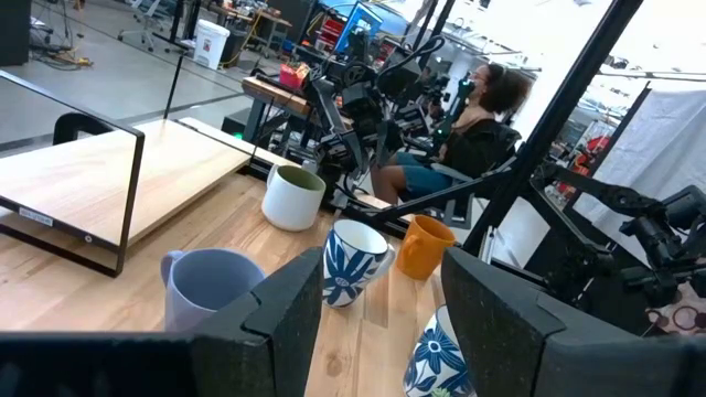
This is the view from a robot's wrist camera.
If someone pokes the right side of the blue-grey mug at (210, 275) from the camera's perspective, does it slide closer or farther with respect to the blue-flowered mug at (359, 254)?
Farther
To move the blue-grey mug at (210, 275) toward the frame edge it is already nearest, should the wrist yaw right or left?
Right
